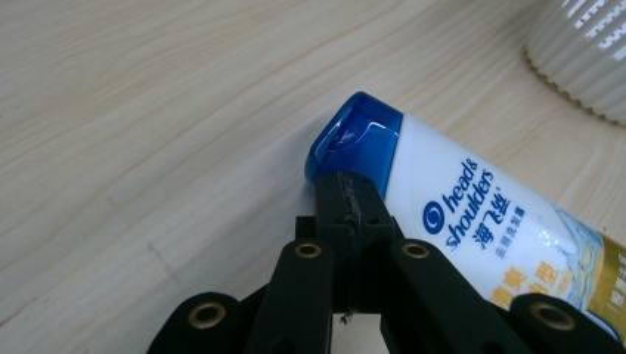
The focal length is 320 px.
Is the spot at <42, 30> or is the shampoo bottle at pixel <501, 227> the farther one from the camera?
The spot at <42, 30>
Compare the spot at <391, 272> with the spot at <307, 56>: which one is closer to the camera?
The spot at <391, 272>
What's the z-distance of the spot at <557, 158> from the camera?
0.163 meters
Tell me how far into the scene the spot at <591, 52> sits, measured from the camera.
0.156 meters
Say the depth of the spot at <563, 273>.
0.105 meters
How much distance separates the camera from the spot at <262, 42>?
0.170 meters
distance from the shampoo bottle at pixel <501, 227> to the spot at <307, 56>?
0.122 meters
